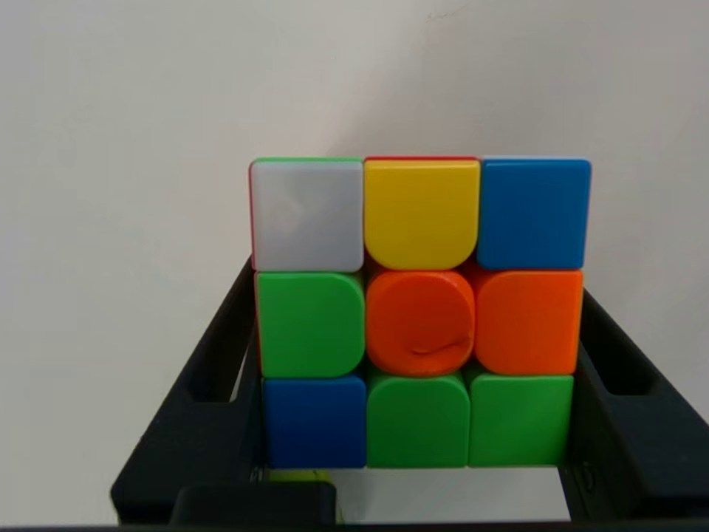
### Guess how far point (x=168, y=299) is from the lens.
About 177 mm

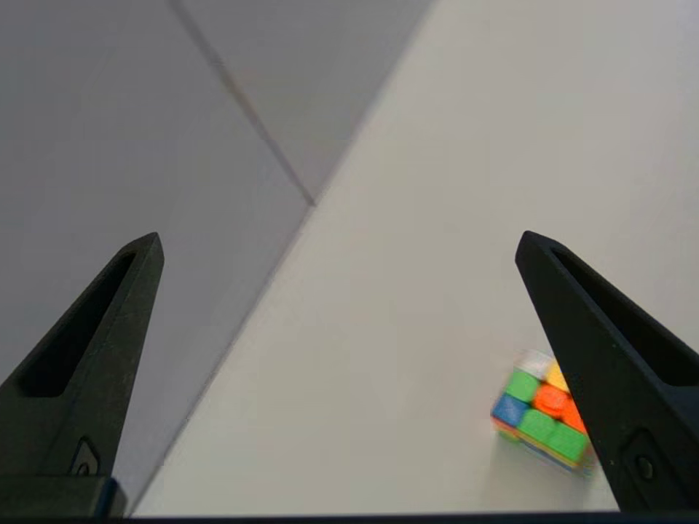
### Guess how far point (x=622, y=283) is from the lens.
About 391 mm

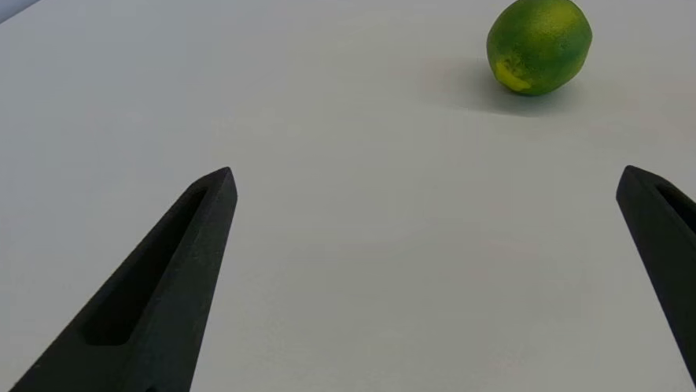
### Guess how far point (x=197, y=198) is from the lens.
About 110 mm

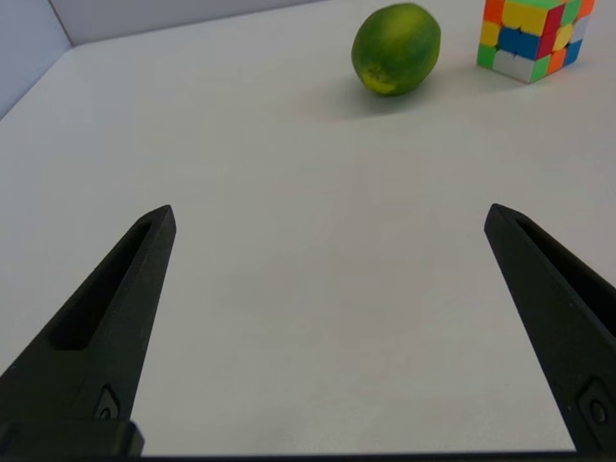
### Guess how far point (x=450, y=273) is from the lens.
About 209 mm

